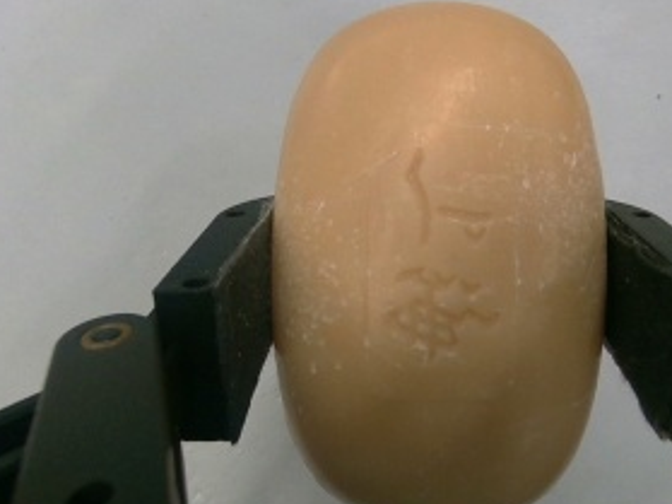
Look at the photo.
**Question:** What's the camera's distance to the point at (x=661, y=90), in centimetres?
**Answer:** 15.7

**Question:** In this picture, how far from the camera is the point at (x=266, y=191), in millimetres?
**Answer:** 169

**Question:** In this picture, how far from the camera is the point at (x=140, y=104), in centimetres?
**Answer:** 17.6

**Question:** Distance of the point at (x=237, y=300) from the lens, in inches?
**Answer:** 3.1

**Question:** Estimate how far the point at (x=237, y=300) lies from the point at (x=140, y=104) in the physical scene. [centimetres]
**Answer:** 12.1

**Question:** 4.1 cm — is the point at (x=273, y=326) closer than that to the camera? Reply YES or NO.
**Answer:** NO

